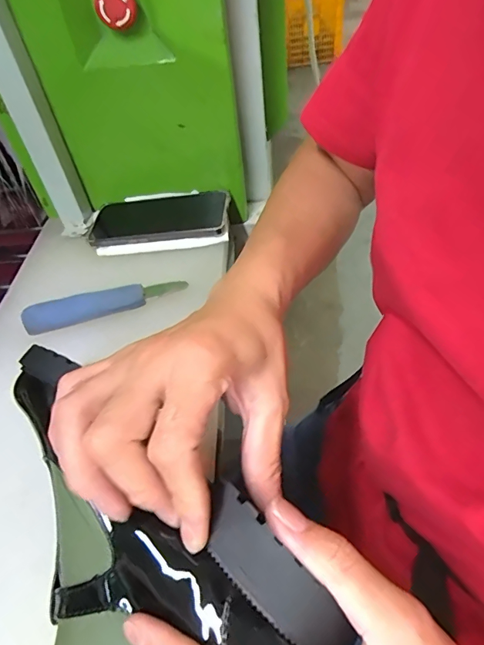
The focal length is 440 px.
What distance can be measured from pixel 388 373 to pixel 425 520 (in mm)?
97

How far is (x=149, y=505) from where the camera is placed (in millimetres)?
210

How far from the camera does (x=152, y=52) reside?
423 mm

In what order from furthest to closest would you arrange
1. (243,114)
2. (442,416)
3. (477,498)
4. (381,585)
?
(243,114) → (442,416) → (477,498) → (381,585)

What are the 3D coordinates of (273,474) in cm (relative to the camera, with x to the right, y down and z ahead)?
(1.7, 8.2, 24.3)

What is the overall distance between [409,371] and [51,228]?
1.468 feet

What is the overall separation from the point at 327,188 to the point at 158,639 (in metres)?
0.343

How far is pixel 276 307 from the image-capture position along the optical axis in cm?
28.5

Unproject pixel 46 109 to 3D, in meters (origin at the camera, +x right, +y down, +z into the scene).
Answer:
(-0.209, -0.228, 0.452)

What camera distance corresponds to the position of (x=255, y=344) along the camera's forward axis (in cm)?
24.4

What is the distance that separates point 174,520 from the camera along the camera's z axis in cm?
21.8

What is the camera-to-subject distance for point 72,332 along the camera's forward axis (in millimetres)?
415

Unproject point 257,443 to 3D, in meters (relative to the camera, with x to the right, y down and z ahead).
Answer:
(0.009, 0.066, 0.244)

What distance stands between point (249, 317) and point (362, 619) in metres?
0.153

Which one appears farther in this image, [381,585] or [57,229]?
[57,229]

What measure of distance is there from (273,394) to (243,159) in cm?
39.1

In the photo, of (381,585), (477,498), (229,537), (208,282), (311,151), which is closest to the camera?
(381,585)

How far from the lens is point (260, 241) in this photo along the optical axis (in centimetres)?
33.9

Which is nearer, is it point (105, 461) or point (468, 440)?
point (105, 461)

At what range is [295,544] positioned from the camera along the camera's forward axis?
0.202 m

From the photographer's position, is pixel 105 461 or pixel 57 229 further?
pixel 57 229

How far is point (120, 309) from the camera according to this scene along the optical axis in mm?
420

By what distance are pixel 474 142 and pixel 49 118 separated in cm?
42.3
